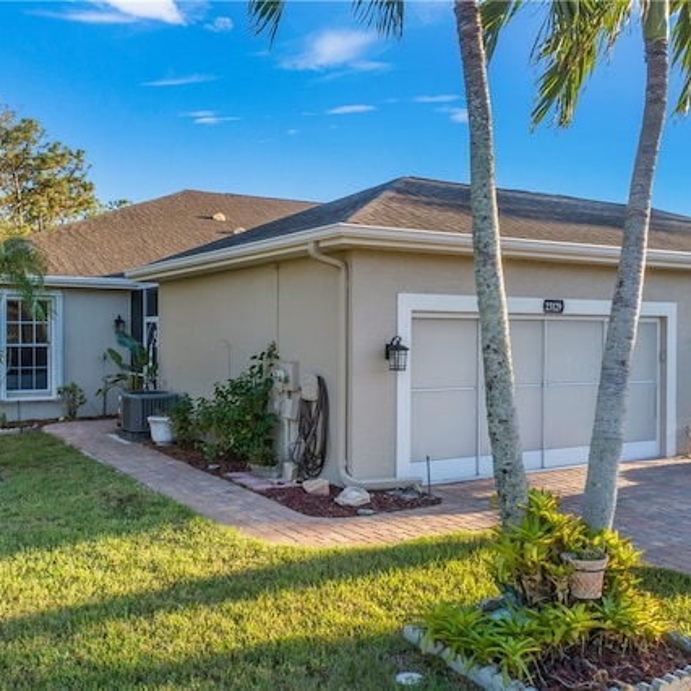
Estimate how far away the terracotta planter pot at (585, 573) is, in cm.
368.9
